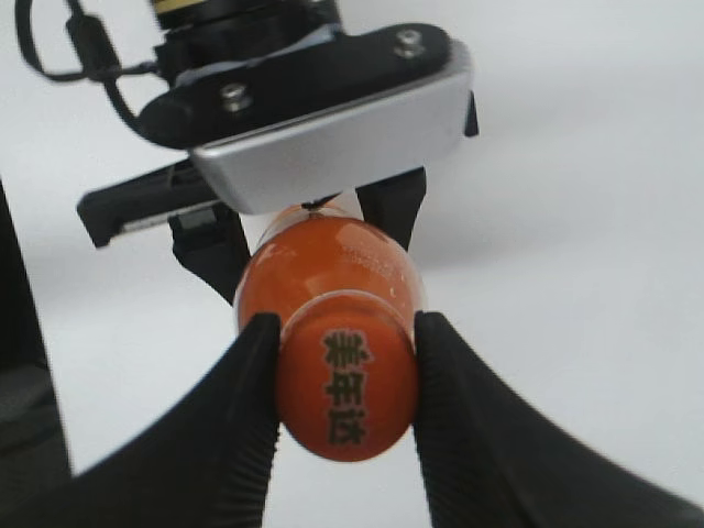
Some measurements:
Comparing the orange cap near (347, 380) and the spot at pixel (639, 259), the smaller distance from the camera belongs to the orange cap near (347, 380).
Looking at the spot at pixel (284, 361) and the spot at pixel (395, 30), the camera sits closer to the spot at pixel (284, 361).
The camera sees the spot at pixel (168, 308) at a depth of 0.329 m.
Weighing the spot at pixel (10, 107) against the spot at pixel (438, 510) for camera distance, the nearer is the spot at pixel (438, 510).
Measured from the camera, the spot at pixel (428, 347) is 0.101 m away.
